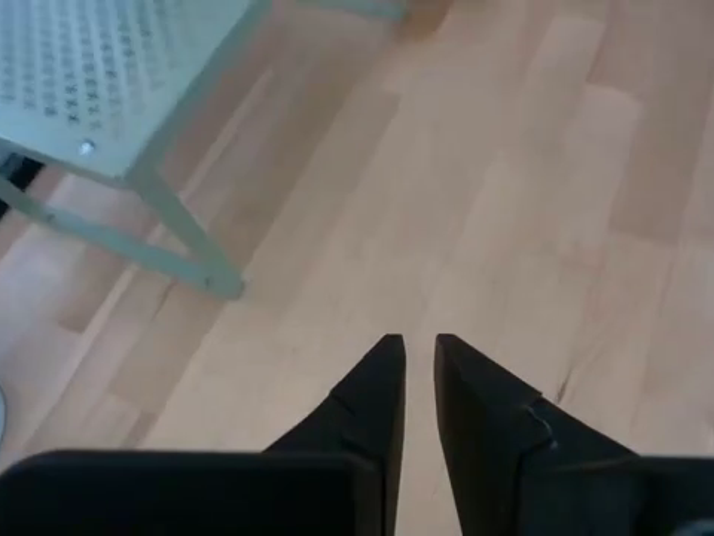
Would the spot at (161, 96) be more than 50 cm from the camera in this shot? No.
distance from camera to the spot at (490, 444)? Report lengths in centimetres. Leave out the unit. 6.7
the depth at the spot at (539, 116)? Report lengths in centimetres. Leave out the unit. 38.6
Of the spot at (333, 185) and the spot at (6, 26), which sits deeper in the scene? spot at (333, 185)
Measure the spot at (6, 26) to the spot at (161, 96), straight line. Report lengths in centimetres. Leave out the unit. 13.4
What is the distance between the camera and the spot at (635, 143)? Report lengths in centimetres. Leave out the unit. 36.1
Compute the depth of the spot at (568, 149) in camera coordinates. Report lengths in centimetres. Leave out the unit. 36.8
